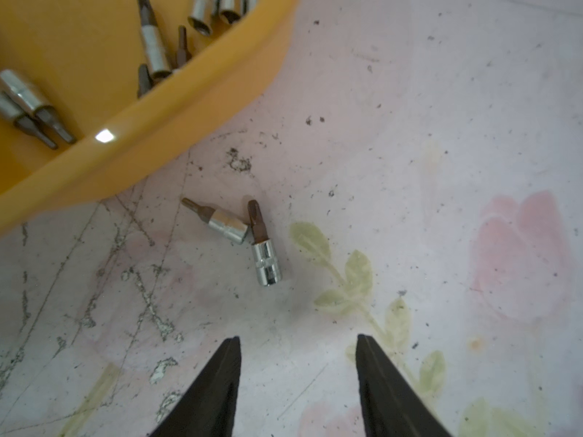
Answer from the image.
depth from camera for pixel (457, 228)
Tell me briefly.
Answer: About 12.3 cm.
Pixel (491, 283) — depth? Answer in a sentence.
Answer: That's 12.7 cm.
What depth would a depth sensor at the camera report for pixel (230, 352)? Tell me briefly.
Answer: Approximately 8.6 cm.
Tell me if pixel (367, 82) is nearer to the camera than 20 cm. True or false?
Answer: true
distance from camera to pixel (187, 27)? Tell me briefly.
Answer: 11.0 cm, roughly.
I'm wondering how far pixel (348, 369) is from pixel (457, 228). Answer in a sentence.
Answer: That's roughly 9.1 cm.
Let me know the depth of pixel (542, 173). Tell me briefly.
Answer: Somewhere near 12.0 cm.
What's the range from the camera to pixel (348, 369)? Tell me briefly.
Answer: Around 13.3 cm.
